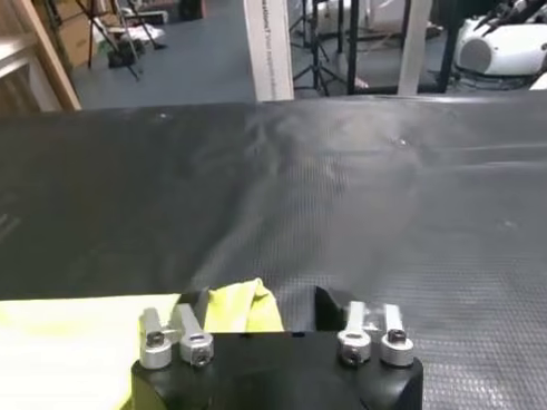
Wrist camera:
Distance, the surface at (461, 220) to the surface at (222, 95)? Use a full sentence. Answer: Taking depth into account, the surface at (461, 220) and the surface at (222, 95) are 98.0 in apart.
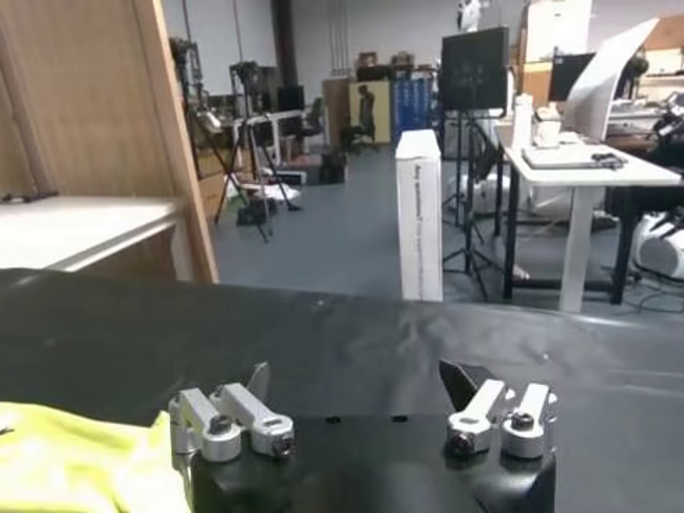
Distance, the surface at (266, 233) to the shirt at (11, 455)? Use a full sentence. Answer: Taking depth into account, the surface at (266, 233) and the shirt at (11, 455) are 131.7 in apart.
